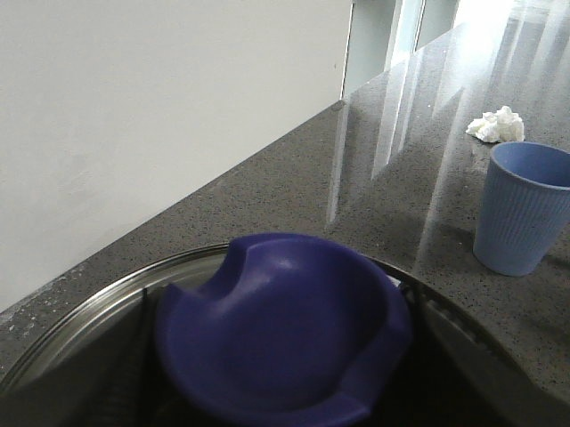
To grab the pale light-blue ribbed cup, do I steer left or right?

My answer: right.

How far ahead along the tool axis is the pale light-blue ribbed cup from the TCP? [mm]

224 mm forward.

